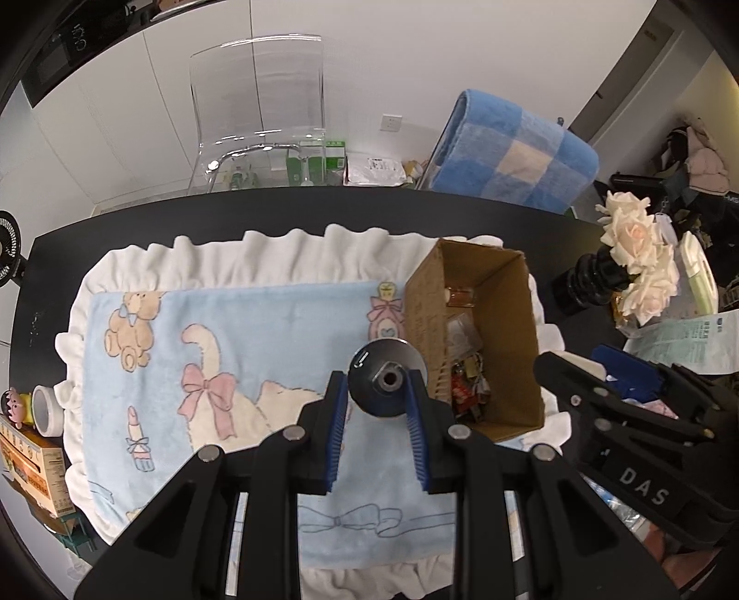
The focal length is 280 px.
> How far back from the lens is the cardboard box at [497, 333]?
A. 33.3cm
B. 55.3cm
C. 20.1cm
A.
> In this picture, how far from the camera is the point at [527, 157]?
A. 28.3cm
B. 55.5cm
B.
> Tell me how far it is between the cardboard box at [497, 333] and the point at [238, 283].
A. 35.4cm
B. 22.8cm
A.
> Estimate the camera's range to the point at [191, 275].
A. 35.1cm
B. 22.6cm
C. 14.6cm
D. 9.4cm
A.
